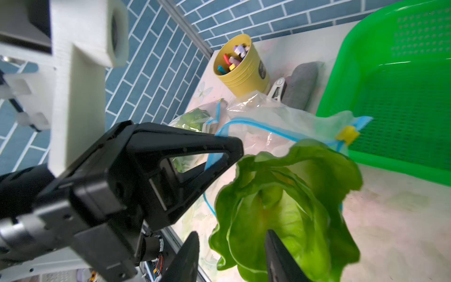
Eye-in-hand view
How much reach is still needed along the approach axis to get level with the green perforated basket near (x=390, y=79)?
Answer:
10.7 in
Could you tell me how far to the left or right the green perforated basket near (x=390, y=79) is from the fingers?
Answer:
12.5 in right
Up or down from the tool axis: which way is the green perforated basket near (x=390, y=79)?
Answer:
up
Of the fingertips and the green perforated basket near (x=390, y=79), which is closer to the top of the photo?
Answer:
the green perforated basket near (x=390, y=79)
